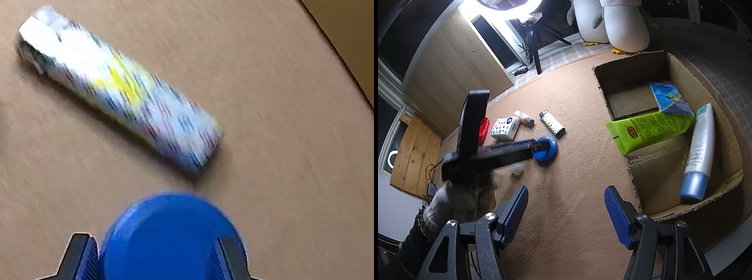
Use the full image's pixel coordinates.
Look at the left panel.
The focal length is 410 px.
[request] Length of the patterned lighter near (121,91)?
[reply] That's around 91 mm.
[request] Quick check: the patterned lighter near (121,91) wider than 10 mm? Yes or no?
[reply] Yes.
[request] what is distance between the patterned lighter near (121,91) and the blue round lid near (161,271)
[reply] Looks like 67 mm.
